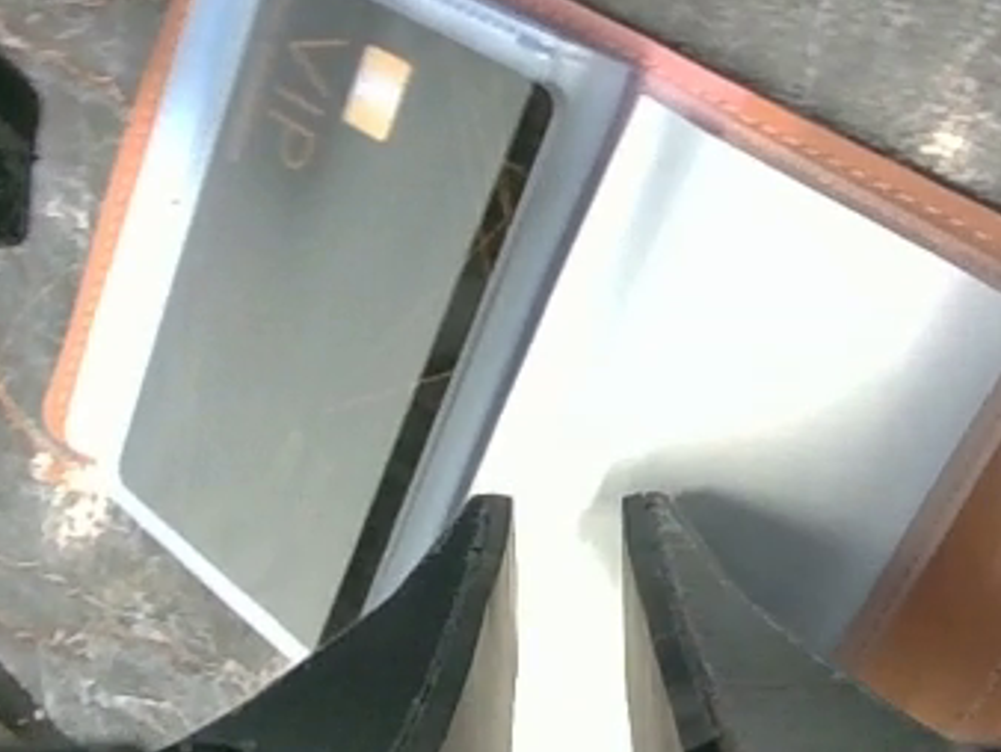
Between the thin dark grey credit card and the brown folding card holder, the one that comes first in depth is the brown folding card holder.
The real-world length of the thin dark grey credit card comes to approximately 8 cm.
